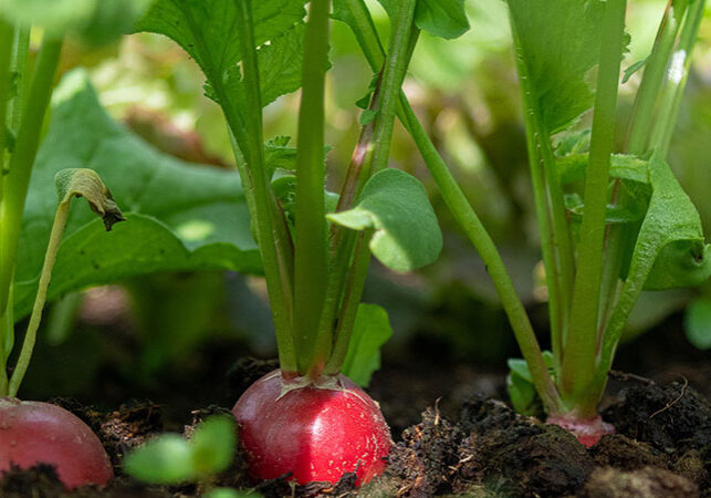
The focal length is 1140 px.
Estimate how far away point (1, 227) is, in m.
0.199
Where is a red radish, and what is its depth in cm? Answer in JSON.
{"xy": [311, 429], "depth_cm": 20.2}
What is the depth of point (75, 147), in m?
0.304
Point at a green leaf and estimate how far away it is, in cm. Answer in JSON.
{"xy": [145, 197], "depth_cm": 31.4}
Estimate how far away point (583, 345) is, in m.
0.226
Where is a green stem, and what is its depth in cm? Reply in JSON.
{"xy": [541, 208], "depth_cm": 24.1}
